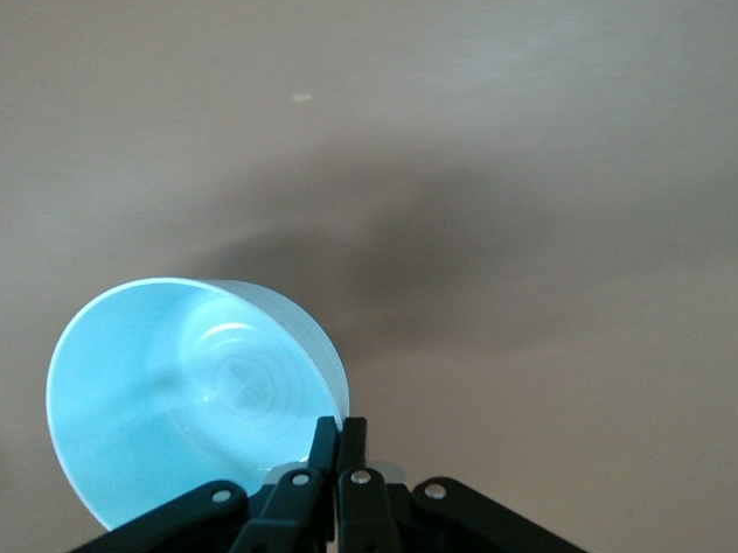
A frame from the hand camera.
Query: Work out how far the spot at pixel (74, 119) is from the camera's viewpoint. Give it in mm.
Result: approximately 294 mm
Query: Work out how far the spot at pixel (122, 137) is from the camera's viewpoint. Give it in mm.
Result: approximately 293 mm
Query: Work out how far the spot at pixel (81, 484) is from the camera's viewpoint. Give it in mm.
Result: approximately 167 mm
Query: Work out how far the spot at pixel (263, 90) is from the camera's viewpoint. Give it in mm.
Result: approximately 272 mm
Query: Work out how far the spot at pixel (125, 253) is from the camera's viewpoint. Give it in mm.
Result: approximately 319 mm
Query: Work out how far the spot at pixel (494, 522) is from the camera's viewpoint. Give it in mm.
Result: approximately 97 mm
